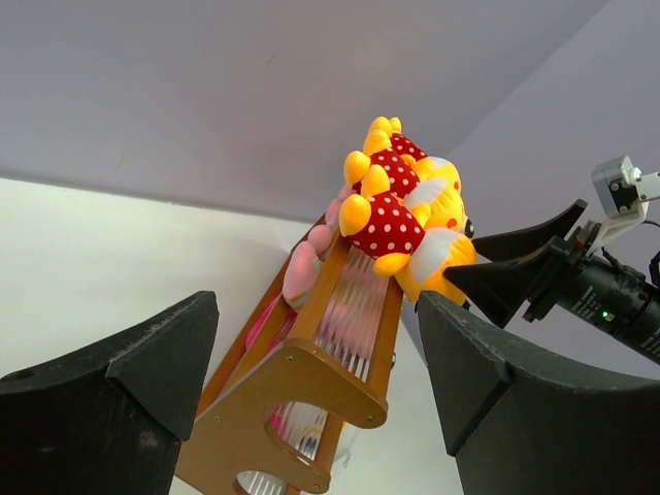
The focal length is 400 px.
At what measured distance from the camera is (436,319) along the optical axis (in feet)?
0.406

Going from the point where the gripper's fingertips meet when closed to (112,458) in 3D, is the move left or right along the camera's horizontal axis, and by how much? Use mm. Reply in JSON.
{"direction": "left", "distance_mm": 37}

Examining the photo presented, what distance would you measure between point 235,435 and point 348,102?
22.51 inches

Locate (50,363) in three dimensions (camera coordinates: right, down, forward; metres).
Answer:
(-0.059, 0.023, 0.084)

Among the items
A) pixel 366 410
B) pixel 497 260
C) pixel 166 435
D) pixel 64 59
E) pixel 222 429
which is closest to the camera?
pixel 166 435

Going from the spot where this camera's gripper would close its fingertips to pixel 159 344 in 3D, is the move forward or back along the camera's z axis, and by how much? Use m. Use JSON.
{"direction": "back", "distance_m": 0.051}

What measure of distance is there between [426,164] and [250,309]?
14.99 inches

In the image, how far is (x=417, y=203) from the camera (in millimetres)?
525

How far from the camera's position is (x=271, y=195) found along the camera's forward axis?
85.1cm

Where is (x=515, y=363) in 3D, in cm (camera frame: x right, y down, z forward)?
(3.6, 2.2, 7.9)

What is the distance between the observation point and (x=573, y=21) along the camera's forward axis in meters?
0.777

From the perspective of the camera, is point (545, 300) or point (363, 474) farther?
point (363, 474)

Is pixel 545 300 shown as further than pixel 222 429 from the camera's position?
No

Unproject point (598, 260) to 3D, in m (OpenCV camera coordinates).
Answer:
(0.233, 0.006, 0.351)

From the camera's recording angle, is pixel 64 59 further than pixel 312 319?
Yes

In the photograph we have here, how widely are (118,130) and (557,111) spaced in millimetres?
812

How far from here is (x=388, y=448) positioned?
70.8cm

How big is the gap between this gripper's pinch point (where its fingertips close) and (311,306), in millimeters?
225

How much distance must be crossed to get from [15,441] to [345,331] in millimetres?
353

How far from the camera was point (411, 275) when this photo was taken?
0.434 meters

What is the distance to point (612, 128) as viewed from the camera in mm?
742

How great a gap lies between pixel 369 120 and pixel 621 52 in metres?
0.479

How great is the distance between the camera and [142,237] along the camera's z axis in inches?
25.94

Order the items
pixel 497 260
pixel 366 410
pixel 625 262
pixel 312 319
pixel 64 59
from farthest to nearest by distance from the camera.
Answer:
pixel 625 262 → pixel 64 59 → pixel 497 260 → pixel 312 319 → pixel 366 410

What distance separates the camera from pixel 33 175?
0.593m

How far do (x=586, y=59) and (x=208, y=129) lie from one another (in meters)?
0.731

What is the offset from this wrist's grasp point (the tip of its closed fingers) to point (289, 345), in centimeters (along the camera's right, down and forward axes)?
(-2.9, 5.7, 16.9)
